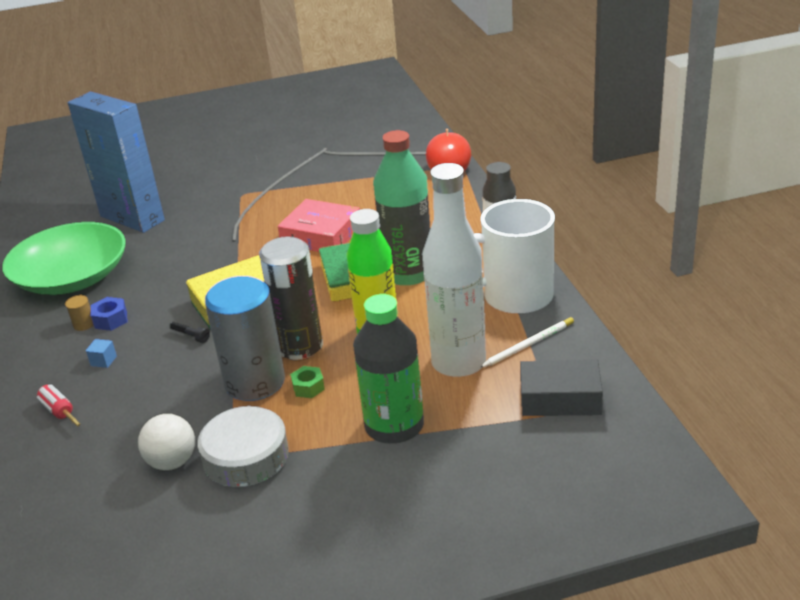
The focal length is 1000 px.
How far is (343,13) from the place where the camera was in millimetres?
2442

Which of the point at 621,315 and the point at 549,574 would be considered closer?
the point at 549,574

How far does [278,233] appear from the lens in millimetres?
1357

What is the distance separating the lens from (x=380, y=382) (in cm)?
95.3

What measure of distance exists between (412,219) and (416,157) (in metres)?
0.355

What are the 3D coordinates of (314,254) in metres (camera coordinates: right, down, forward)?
(-0.111, -0.059, 1.304)

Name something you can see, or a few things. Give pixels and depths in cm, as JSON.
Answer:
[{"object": "screwdriver", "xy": [56, 403], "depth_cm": 106.1}]

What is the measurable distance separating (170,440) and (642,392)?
0.476 m

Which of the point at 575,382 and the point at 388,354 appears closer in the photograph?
the point at 388,354

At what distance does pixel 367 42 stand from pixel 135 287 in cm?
139.7

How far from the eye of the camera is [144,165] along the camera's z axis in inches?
53.32

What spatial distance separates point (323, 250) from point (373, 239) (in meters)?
0.201

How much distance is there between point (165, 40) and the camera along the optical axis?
15.145 ft

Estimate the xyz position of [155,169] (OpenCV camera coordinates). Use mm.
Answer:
(-378, -202, 1550)

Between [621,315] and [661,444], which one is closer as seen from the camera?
[661,444]

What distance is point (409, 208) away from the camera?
1167 mm

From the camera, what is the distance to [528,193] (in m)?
3.158

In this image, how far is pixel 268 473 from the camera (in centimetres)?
96.2
